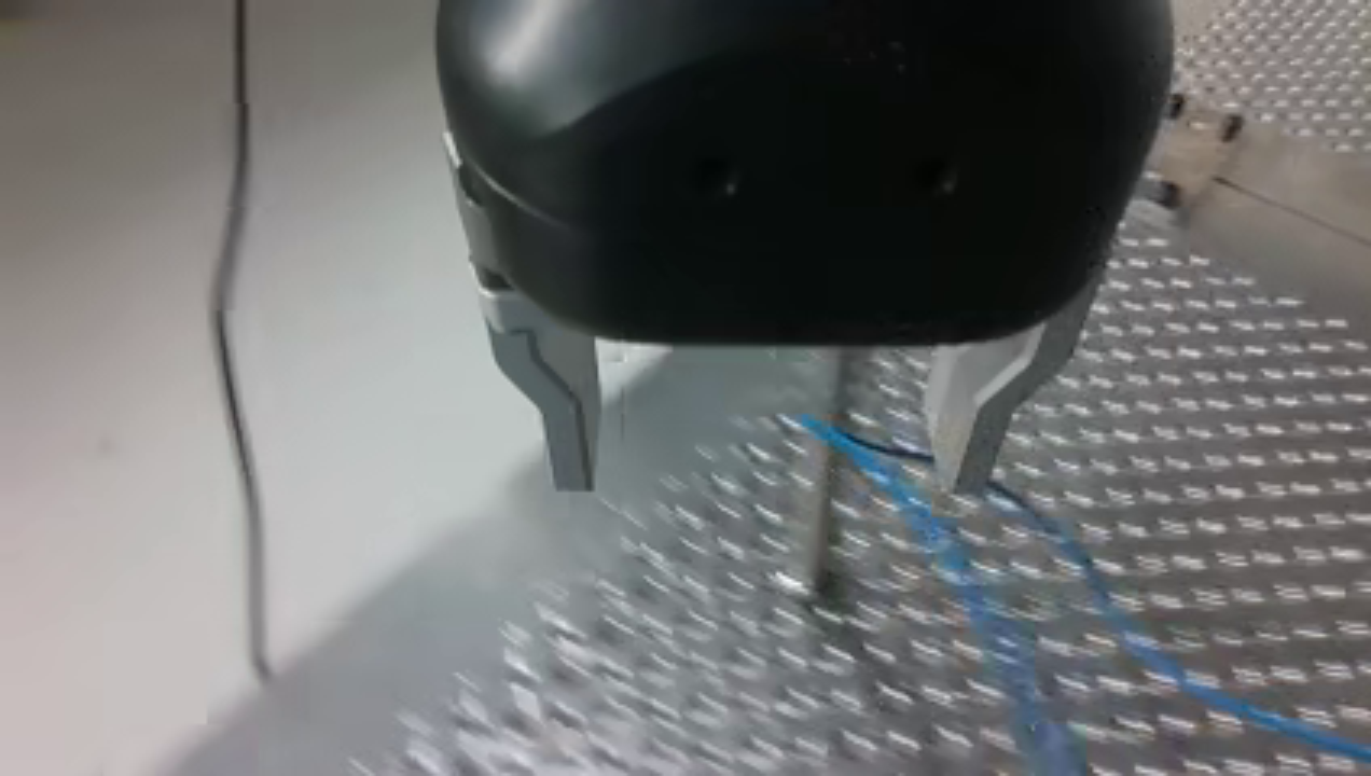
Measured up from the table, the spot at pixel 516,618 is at 0.0 cm.
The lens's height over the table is 29.2 cm.
